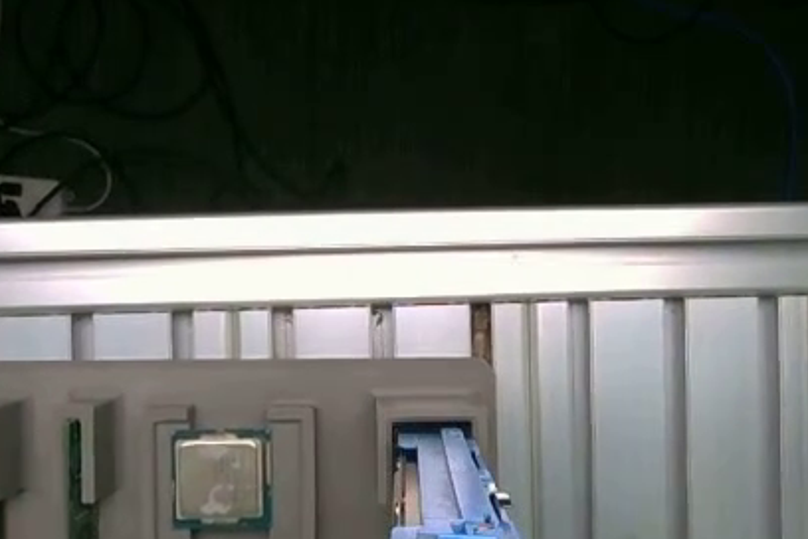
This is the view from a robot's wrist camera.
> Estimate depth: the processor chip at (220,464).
I'd say 0.292m.
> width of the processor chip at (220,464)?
Probably around 0.034m.
